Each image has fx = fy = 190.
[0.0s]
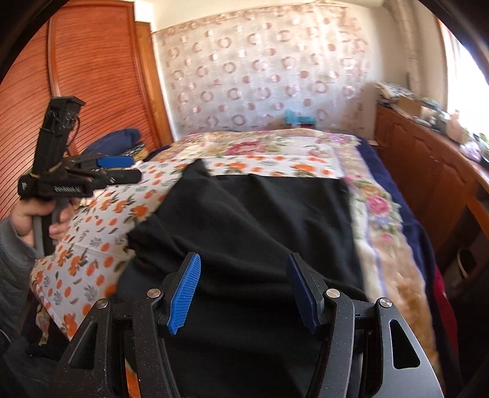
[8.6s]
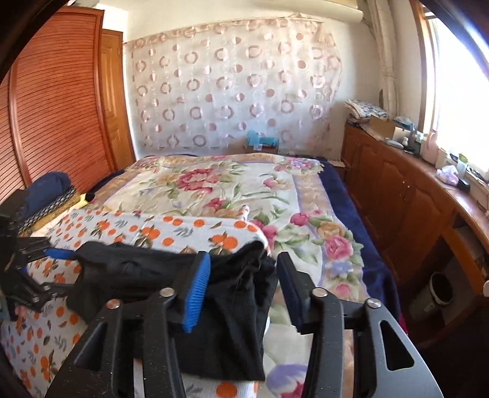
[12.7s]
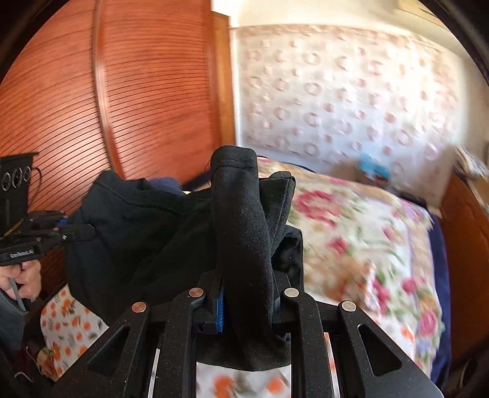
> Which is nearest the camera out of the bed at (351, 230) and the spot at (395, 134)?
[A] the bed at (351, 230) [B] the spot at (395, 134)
[A]
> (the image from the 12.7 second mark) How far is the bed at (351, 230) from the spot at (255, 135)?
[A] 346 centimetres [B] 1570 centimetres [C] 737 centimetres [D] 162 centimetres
[D]
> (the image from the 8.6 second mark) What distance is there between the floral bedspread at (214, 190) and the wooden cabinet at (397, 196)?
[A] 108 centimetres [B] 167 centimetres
[A]
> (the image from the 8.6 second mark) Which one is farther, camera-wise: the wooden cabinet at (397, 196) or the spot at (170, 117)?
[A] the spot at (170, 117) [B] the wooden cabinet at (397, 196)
[A]
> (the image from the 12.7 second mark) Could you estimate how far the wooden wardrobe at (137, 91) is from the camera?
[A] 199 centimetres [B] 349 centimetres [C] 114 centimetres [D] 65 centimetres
[D]
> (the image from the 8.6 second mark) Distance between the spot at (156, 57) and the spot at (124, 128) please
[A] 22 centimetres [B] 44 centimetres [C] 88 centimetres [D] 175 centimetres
[C]
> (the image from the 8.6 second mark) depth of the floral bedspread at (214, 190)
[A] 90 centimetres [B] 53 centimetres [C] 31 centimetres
[A]
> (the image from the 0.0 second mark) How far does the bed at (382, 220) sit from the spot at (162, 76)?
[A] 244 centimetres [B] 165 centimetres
[A]
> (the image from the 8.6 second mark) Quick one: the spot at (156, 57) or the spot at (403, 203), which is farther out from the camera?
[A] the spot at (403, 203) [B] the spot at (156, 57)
[B]
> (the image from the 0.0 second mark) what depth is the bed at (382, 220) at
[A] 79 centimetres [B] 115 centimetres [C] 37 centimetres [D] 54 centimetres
[D]
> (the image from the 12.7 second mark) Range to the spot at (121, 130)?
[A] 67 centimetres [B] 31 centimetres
[A]
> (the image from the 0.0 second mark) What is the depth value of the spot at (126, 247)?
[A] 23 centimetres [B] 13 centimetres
[A]
